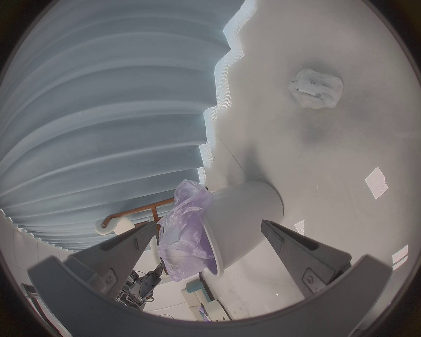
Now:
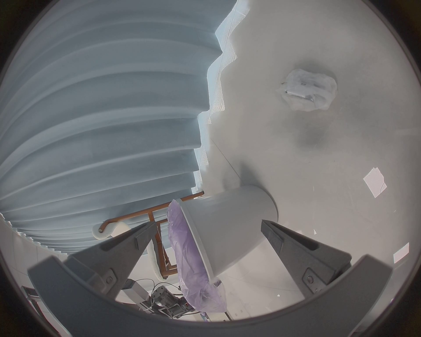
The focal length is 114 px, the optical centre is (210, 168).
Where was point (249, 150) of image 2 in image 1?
[256, 146]
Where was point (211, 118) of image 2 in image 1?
[217, 115]
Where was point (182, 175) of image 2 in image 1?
[186, 171]
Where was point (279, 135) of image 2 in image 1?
[287, 132]
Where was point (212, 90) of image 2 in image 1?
[218, 86]
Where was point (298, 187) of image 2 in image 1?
[304, 182]
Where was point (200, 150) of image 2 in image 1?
[205, 146]
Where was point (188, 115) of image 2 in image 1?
[195, 110]
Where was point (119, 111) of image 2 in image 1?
[126, 104]
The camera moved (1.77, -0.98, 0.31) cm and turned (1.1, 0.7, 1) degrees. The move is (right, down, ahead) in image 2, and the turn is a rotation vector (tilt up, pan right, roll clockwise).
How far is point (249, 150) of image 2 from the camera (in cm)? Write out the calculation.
In image 1: (256, 146)
Lens distortion: small
Corrected for the turn = (256, 146) rotated by (-1.1, -0.7, -1) degrees = (254, 148)
Shift in x = 254 − 249 = 5 px, too small to triangulate
Depth ≈ 34.3 cm
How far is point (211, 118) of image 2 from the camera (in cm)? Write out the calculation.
In image 1: (217, 115)
Lens distortion: small
Corrected for the turn = (217, 115) rotated by (-1.1, -0.7, -1) degrees = (215, 118)
Shift in x = 215 − 211 = 4 px, too small to triangulate
Depth ≈ 50.9 cm
